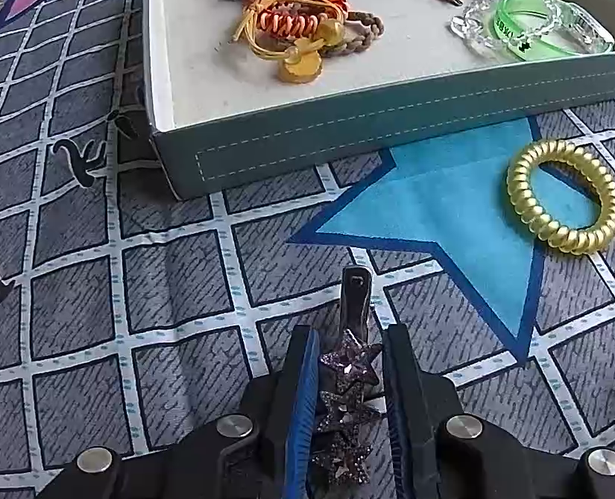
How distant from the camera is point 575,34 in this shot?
230 mm

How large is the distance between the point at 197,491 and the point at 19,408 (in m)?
0.108

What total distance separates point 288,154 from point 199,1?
167 millimetres

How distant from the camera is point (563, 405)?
123 mm

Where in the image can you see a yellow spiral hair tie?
(563, 196)

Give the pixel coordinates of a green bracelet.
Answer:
[539,24]

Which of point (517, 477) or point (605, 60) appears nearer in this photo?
point (517, 477)

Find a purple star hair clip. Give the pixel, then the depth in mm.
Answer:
(346, 381), 129 mm

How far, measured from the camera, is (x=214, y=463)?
7.2 centimetres

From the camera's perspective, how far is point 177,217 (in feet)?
0.555

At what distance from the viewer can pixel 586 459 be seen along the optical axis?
65mm

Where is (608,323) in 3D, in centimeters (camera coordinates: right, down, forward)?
(10.5, 2.8, 13.6)

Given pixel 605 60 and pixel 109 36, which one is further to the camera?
pixel 109 36

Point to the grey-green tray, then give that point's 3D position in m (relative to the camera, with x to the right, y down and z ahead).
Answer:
(420, 125), at (0.045, -0.050, 0.176)

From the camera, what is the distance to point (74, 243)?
164mm

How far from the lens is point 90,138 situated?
0.197 metres

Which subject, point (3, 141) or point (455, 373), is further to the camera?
point (3, 141)

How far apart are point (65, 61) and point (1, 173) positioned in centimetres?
9.1

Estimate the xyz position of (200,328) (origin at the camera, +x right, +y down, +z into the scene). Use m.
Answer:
(-0.034, 0.025, 0.143)

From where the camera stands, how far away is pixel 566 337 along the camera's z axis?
13.5 centimetres

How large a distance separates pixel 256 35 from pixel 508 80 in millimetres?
123
